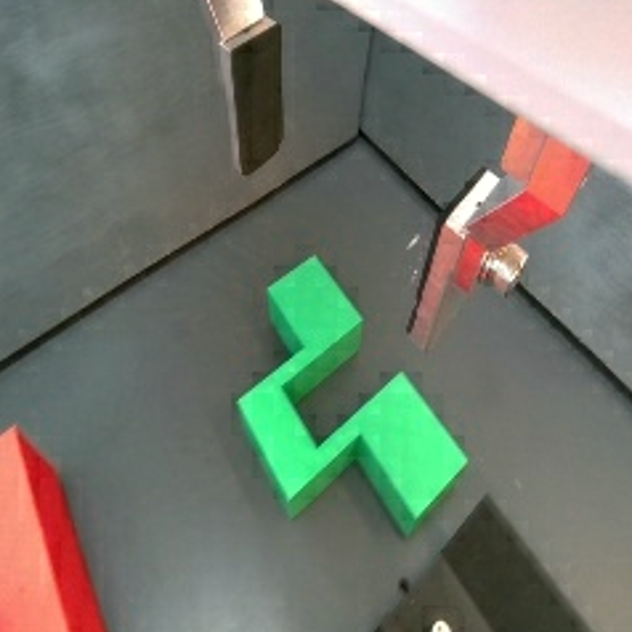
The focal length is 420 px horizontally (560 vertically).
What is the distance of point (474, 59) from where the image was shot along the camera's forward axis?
68 mm

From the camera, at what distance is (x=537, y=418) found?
30.4 cm

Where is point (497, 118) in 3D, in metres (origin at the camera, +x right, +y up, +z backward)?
(0.161, 0.131, -0.367)

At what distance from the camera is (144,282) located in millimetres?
357

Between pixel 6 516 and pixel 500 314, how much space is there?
13.81 inches

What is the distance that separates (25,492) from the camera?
219 millimetres

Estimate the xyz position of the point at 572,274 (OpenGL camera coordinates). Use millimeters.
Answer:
(203, 25, -330)

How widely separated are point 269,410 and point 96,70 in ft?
0.811

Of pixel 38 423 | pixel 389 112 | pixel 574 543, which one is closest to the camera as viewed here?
pixel 574 543

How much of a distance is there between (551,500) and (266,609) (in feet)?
0.627

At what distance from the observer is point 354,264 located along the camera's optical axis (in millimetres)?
370

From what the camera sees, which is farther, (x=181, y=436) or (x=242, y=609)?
(x=181, y=436)

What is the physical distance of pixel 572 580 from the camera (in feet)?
0.834

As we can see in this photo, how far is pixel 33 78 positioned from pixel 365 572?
0.354m

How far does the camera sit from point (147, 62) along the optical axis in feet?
1.117

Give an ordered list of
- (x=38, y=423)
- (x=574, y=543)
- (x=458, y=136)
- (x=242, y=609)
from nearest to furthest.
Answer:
1. (x=242, y=609)
2. (x=574, y=543)
3. (x=38, y=423)
4. (x=458, y=136)

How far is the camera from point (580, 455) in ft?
0.955

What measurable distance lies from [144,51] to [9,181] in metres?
0.130

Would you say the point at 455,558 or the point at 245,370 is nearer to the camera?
the point at 455,558

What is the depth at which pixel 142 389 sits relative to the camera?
310 millimetres

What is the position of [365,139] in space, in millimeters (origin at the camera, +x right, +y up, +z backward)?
(53, 144, -452)

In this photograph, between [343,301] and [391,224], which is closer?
[343,301]

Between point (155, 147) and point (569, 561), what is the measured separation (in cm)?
37.9
